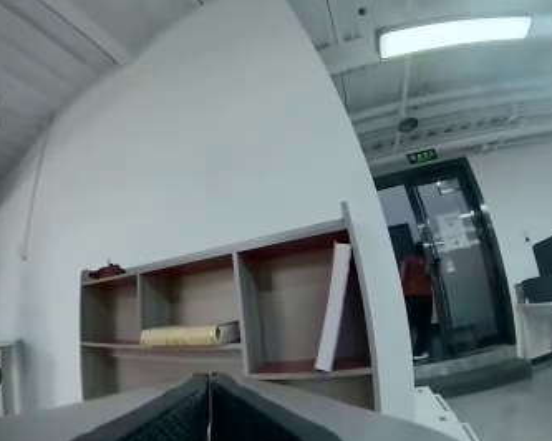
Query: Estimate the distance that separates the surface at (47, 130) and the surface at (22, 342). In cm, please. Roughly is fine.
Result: 179 centimeters
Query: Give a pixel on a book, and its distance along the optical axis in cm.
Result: (334, 305), 45 centimeters
